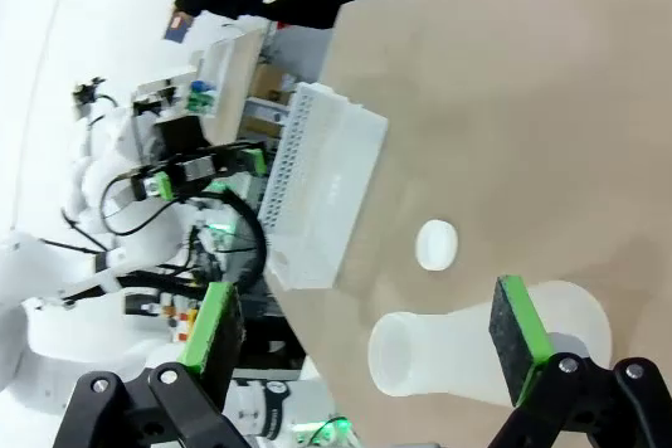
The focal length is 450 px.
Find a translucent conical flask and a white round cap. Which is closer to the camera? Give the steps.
Translucent conical flask: pixel (473, 355), depth ~ 23.3 cm
White round cap: pixel (438, 244), depth ~ 46.6 cm
Comparison: 23.3 < 46.6
Answer: translucent conical flask
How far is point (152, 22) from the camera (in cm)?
368.0
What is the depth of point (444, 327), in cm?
23.9
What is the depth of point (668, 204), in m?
0.263
